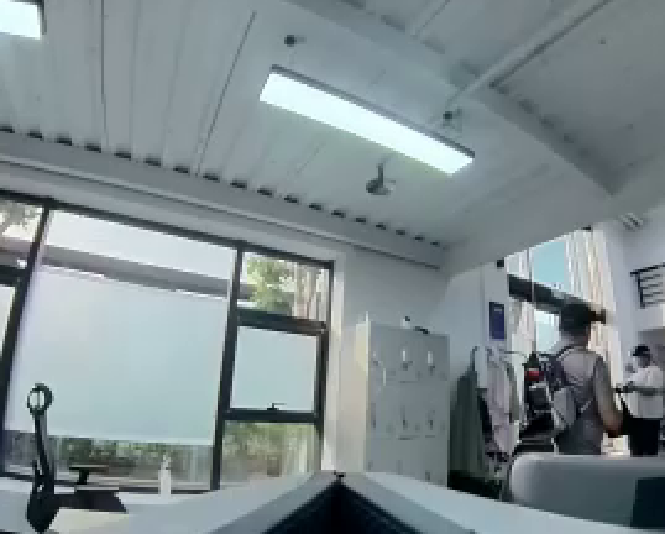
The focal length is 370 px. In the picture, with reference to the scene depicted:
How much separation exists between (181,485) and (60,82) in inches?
114.99

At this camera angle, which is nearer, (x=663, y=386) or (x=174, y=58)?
(x=174, y=58)

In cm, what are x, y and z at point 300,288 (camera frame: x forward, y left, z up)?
(343.8, 30.0, -19.4)

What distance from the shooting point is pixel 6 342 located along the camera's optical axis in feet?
7.024

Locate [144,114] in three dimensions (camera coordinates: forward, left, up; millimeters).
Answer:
(2157, 1193, 986)

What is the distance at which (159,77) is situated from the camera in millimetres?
1869

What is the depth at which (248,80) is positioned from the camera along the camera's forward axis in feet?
6.258

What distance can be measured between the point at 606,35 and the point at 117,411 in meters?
3.764

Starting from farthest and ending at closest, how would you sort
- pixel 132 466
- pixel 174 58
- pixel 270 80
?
pixel 132 466 → pixel 174 58 → pixel 270 80

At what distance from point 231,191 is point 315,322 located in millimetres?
1376

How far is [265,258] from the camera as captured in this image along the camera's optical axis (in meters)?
3.353

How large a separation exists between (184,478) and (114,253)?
6.168 feet

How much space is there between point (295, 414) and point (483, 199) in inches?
94.65

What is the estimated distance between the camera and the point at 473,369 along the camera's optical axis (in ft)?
11.379

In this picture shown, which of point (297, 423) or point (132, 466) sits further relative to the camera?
point (297, 423)

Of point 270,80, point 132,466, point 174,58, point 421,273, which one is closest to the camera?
point 270,80

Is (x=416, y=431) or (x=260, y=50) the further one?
(x=416, y=431)

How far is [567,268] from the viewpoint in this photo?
584.1 centimetres

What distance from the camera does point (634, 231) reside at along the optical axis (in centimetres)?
645.8

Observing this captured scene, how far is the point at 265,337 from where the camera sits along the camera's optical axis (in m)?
3.135

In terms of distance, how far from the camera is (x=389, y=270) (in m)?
3.581

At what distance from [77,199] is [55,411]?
162.5 cm

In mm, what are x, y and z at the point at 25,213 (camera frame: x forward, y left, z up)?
(2467, 2435, 459)
